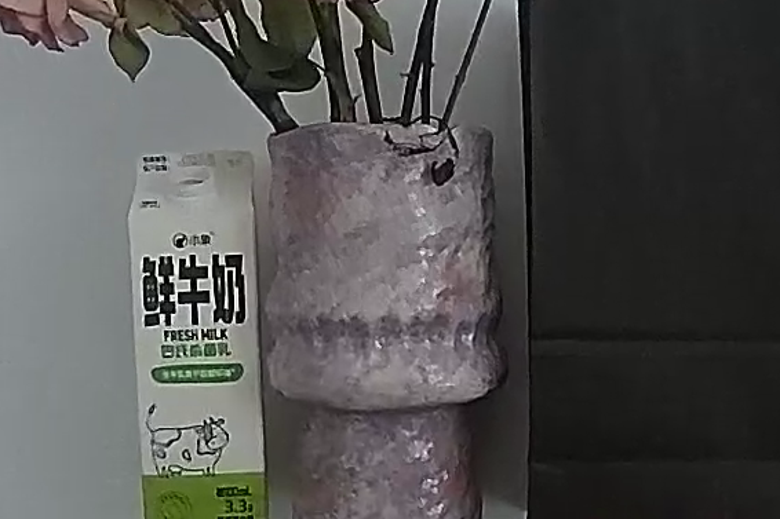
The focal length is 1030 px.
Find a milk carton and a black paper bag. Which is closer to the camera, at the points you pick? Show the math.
Milk carton: pixel (200, 427), depth ≈ 58.4 cm
Black paper bag: pixel (751, 153), depth ≈ 50.2 cm
Comparison: 50.2 < 58.4
Closer to the camera: black paper bag
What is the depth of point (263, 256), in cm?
59.6
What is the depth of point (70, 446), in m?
0.71
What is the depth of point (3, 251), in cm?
70.4
